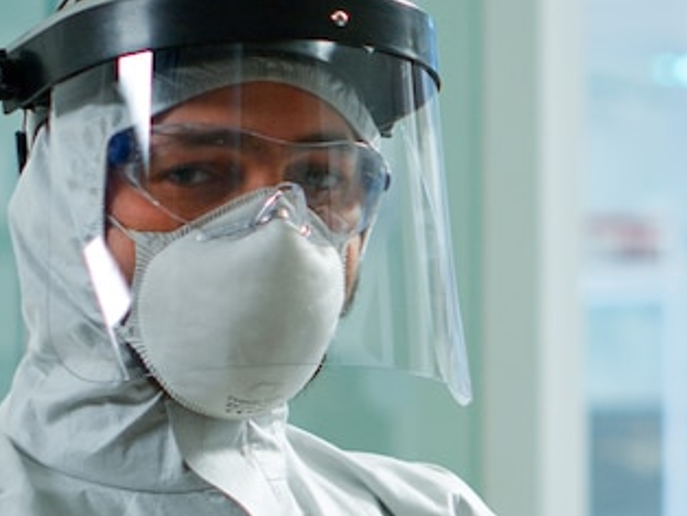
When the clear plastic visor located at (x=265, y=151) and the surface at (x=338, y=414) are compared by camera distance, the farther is the surface at (x=338, y=414).
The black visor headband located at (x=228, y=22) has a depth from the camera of 5.3 ft.
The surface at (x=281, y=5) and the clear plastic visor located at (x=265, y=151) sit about 0.3 ft from each other.
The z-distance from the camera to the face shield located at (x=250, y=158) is 5.4 ft.
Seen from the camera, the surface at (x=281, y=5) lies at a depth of 5.3 ft.
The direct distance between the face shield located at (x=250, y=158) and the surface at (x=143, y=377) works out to 0.4 ft.
